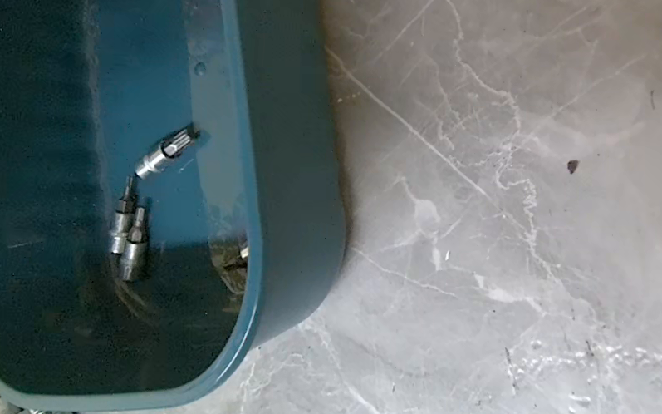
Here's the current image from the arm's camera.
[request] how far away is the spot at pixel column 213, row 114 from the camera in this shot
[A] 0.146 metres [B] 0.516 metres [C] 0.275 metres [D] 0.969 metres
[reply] C
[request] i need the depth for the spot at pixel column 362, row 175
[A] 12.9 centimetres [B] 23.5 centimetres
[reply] B
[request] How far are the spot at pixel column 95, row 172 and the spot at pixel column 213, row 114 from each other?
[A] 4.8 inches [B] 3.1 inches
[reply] B
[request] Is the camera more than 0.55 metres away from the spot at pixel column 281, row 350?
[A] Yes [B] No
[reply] B
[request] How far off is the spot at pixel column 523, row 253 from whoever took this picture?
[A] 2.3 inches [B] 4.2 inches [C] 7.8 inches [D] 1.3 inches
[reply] C
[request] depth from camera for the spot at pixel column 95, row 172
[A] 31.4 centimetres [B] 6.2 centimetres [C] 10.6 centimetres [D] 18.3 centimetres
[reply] A
